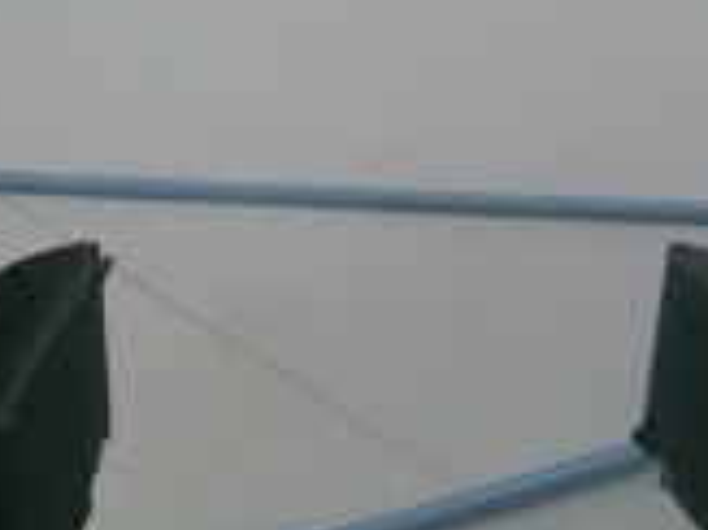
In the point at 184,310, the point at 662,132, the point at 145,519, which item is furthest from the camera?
the point at 662,132

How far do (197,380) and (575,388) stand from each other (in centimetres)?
7.7

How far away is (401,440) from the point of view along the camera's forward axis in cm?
18.7

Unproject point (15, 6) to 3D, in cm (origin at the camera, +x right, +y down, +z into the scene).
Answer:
(-10.5, -8.0, 28.4)

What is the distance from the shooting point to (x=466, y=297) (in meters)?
0.207

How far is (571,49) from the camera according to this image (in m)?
0.253

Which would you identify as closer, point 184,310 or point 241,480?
point 241,480

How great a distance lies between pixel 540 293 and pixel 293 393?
0.189ft

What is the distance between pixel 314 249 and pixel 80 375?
132 mm

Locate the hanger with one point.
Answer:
(349, 197)

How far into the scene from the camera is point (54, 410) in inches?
3.15

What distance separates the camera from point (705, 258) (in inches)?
3.98

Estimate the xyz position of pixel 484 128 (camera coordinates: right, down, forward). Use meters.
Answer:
(0.032, -0.034, 0.238)

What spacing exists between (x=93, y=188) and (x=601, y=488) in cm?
13.8

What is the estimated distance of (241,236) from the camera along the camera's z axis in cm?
22.2

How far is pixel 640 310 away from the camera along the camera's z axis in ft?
0.662

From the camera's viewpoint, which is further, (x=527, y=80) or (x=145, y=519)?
(x=527, y=80)

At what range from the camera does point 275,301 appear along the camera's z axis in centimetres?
21.0
